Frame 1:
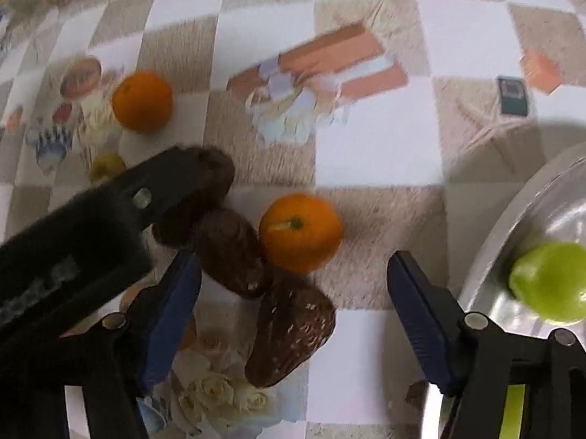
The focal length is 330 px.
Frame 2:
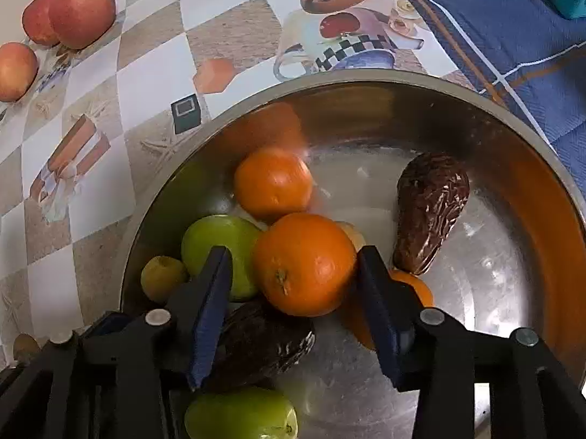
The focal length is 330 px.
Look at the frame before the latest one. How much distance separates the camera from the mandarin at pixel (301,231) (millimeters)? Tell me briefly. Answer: The camera is 136 millimetres from the mandarin at pixel (301,231).
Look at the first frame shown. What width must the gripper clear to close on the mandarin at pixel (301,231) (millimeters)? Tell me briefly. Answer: Maybe 36 millimetres.
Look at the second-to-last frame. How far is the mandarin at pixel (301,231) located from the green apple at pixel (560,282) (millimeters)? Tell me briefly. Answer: 120 millimetres or so.
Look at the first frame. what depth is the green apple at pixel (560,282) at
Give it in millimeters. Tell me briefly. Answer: It's 102 millimetres away.
